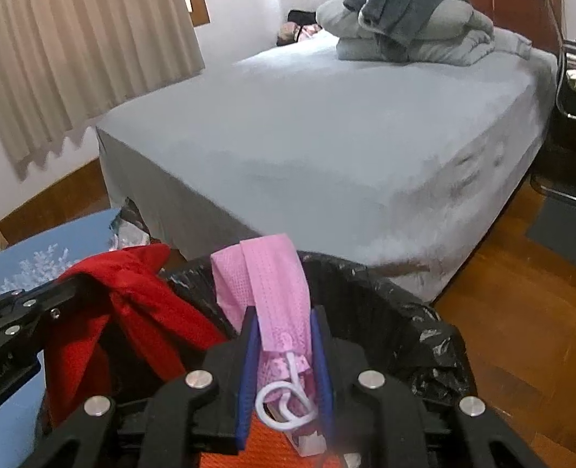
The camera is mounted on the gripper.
The camera is separated from the spot at pixel (344, 336) by 28 cm.
The depth of the spot at pixel (566, 270) is 76 cm.
Between the spot at pixel (205, 409) and the spot at pixel (279, 283), the one closer to the camera is the spot at pixel (205, 409).
The Euclidean distance from the spot at pixel (566, 270) to the spot at pixel (279, 283) measures 107 cm.
